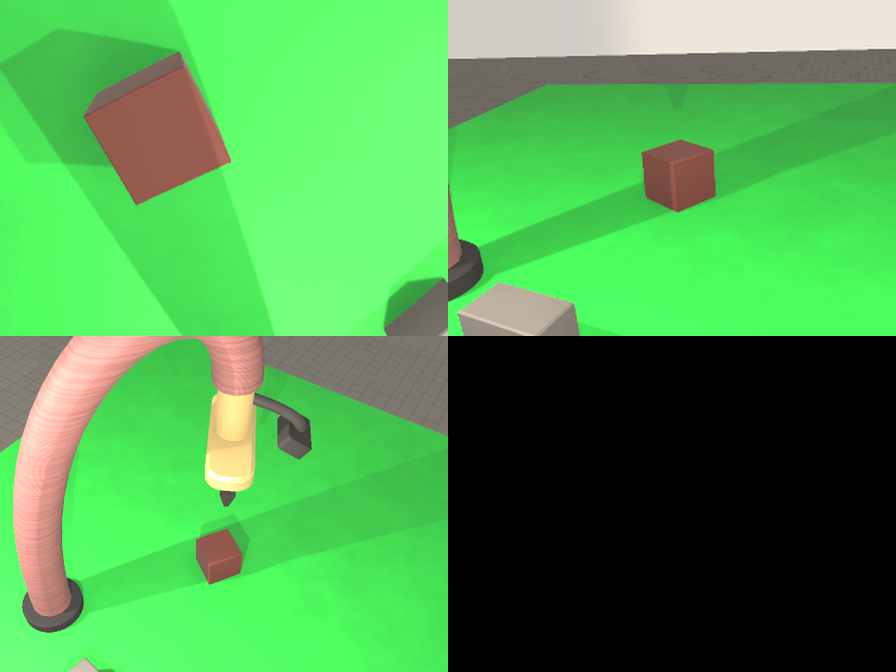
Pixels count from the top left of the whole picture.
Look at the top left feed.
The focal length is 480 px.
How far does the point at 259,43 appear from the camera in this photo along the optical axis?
292 mm

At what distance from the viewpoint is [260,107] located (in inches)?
12.07

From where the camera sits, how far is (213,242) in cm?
33.8

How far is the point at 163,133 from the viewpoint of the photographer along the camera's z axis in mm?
246

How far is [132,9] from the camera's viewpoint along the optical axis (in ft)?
0.903

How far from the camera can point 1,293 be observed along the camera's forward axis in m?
0.334

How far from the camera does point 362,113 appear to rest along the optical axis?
1.034 ft
